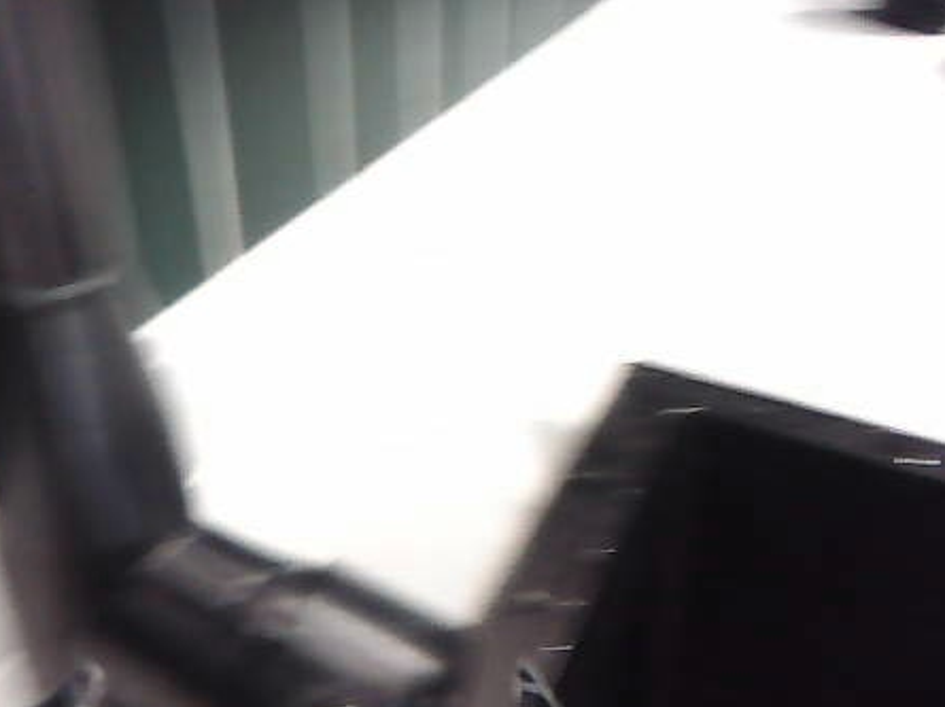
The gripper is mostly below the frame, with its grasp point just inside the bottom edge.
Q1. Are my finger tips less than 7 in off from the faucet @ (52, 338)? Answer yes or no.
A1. Yes

